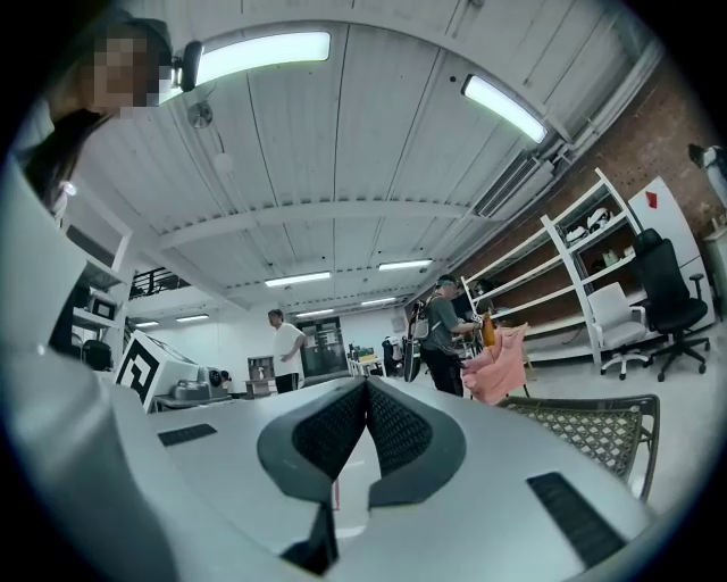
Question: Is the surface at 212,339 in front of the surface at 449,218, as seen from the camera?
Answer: No.

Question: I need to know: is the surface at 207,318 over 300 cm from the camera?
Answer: Yes.

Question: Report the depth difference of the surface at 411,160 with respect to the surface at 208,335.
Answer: Around -212 cm.

